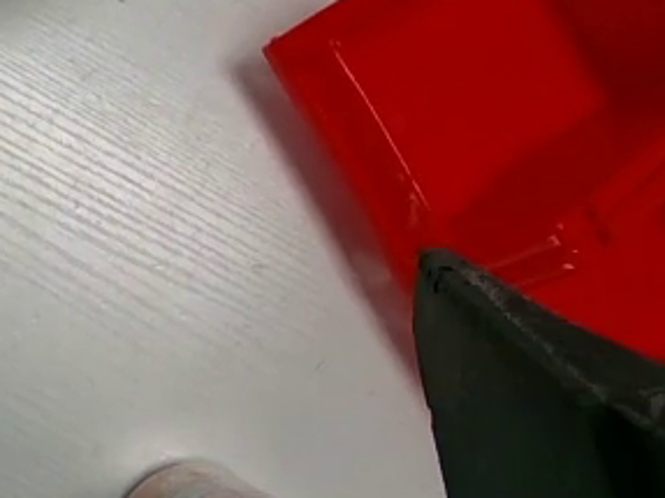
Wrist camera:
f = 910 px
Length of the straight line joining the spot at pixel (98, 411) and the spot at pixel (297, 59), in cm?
My estimate is 15.5 cm.
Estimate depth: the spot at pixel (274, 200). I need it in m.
It's 0.382 m away.
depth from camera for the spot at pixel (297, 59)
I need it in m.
The camera is 0.347 m from the spot at pixel (297, 59).
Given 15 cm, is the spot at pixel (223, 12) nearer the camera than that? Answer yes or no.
No.
